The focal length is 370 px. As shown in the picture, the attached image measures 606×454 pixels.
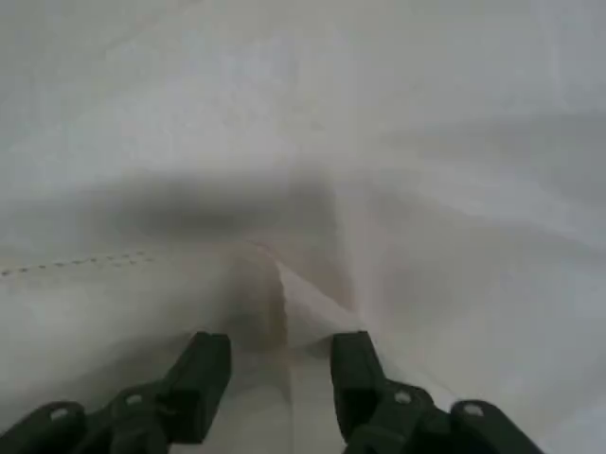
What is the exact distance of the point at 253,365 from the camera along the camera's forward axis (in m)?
0.18

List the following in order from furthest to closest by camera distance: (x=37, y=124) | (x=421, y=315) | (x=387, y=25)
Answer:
1. (x=421, y=315)
2. (x=387, y=25)
3. (x=37, y=124)

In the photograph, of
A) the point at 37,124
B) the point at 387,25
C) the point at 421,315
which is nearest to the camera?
the point at 37,124

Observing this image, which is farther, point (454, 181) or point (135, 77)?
point (454, 181)

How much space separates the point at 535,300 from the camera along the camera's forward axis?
22.1 cm

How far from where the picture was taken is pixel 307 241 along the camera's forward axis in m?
0.18

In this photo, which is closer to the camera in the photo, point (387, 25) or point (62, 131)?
point (62, 131)

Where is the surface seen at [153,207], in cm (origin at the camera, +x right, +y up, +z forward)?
(-6.6, 1.0, 15.8)

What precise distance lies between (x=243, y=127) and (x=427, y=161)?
94 mm

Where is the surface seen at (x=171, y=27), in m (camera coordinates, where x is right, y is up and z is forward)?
(-0.055, 0.084, 0.149)

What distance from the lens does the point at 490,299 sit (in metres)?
0.21

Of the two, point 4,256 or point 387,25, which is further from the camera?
point 387,25

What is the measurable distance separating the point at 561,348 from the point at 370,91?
20.3cm

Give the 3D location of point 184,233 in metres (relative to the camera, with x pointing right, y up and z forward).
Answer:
(-0.054, -0.001, 0.162)

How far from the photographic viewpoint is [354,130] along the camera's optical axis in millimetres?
176

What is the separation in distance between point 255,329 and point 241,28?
136 mm

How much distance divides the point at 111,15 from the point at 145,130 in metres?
0.04

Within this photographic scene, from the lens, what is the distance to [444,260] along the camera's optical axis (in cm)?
20.0

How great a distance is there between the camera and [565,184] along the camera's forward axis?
214 millimetres

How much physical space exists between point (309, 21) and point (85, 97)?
0.10m

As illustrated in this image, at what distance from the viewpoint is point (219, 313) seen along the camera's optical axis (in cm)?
17.1

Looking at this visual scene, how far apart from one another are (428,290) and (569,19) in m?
0.17

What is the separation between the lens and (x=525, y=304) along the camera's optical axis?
21.9cm
